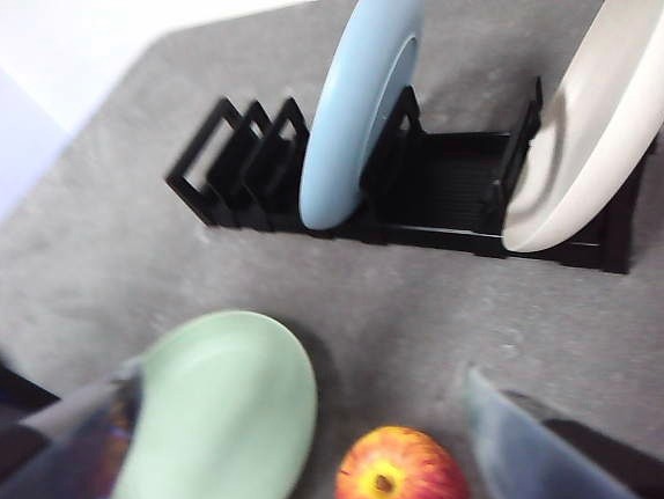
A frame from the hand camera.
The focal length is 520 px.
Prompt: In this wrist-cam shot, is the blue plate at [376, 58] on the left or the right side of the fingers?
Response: Right.

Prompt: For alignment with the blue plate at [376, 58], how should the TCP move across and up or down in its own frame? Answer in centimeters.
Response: Right 4.4 cm, up 8.1 cm.

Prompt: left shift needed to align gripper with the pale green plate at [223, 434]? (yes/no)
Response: Yes.

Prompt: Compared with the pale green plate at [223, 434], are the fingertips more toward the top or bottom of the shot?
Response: Top.

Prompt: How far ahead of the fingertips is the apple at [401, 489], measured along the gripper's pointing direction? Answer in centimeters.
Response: Approximately 9.8 cm.

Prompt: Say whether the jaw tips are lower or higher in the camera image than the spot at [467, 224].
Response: Lower.

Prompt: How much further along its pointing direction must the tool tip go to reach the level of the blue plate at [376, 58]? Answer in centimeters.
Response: Approximately 22.7 cm.

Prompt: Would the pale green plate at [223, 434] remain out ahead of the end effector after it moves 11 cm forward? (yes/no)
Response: Yes.

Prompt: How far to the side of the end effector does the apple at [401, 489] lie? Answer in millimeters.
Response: Right 51 mm.

